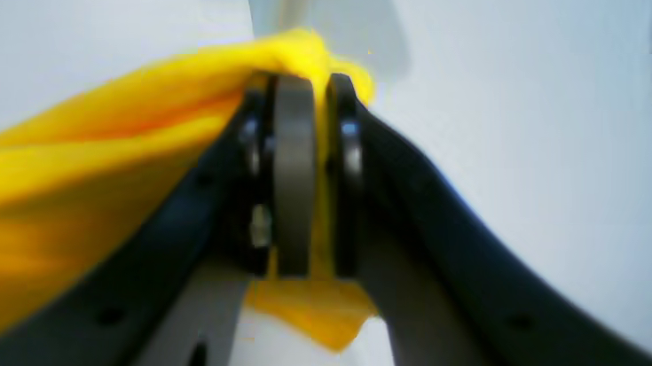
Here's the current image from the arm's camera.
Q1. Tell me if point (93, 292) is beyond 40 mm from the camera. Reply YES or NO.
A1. YES

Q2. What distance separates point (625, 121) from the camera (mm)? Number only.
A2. 542

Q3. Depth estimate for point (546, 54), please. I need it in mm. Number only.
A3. 564

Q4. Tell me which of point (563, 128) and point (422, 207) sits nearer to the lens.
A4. point (422, 207)

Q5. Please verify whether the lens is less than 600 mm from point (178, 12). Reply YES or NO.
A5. YES

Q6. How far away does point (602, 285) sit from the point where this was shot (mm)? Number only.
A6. 447

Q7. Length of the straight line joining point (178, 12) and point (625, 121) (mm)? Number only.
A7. 496

